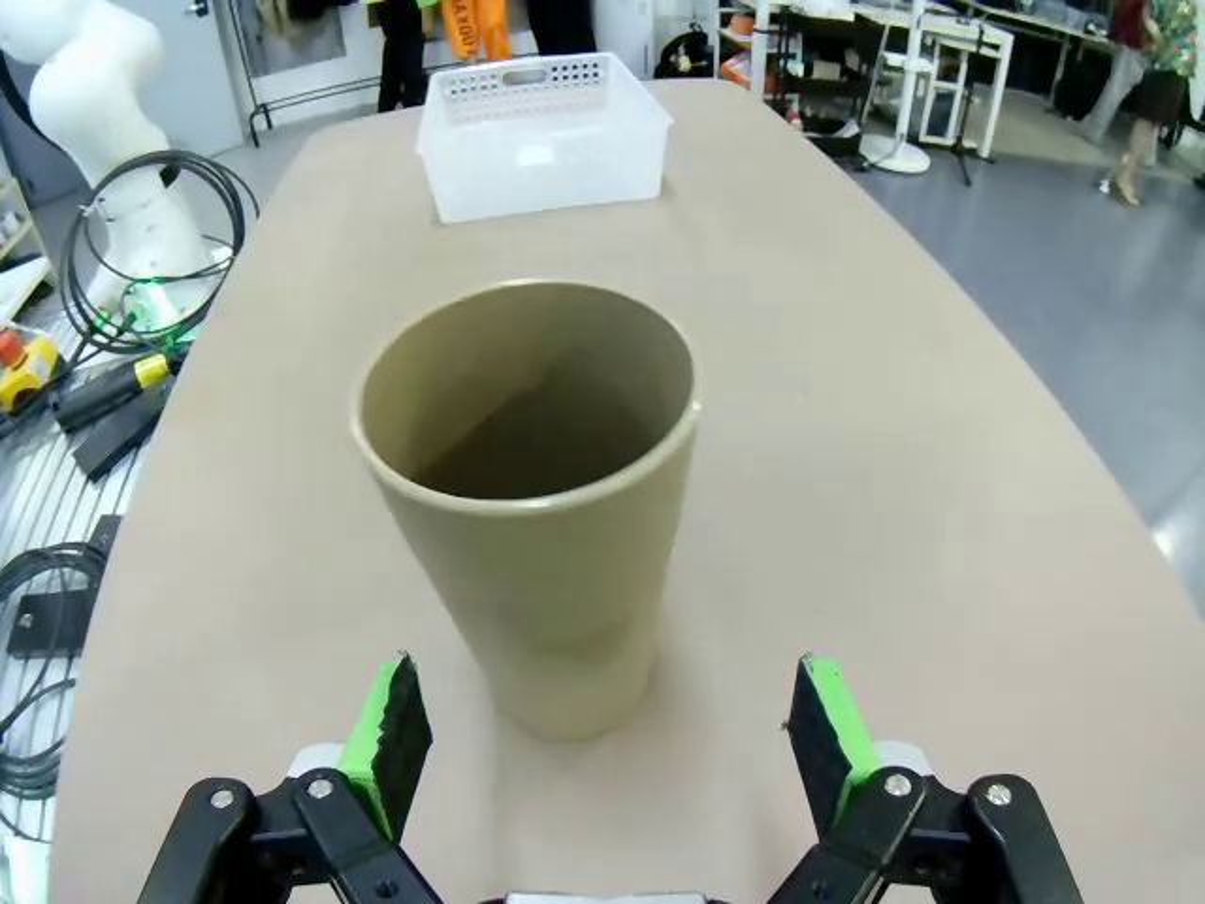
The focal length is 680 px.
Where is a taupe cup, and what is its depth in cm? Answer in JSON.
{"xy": [524, 419], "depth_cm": 21.9}
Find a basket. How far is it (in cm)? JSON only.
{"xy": [530, 155], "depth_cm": 51.3}
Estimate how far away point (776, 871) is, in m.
0.21
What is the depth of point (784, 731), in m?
0.25
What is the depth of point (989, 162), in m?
2.82
